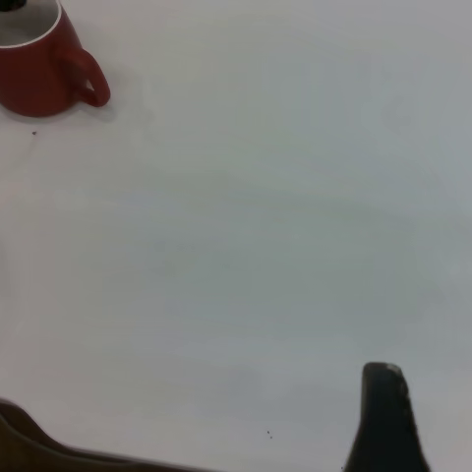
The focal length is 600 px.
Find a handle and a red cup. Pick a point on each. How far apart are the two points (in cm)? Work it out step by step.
Handle: pixel (78, 58), depth ≈ 52.8 cm
Red cup: pixel (36, 69), depth ≈ 52.2 cm
Offset across the image ≈ 3.5 cm
Depth offset = 52.8 − 52.2 = 0.6 cm
Distance = √(offset across the image² + depth offset²) = √(3.5² + 0.6²) = 3.6 cm
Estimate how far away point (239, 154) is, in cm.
57.5
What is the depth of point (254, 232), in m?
0.535
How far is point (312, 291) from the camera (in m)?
0.511
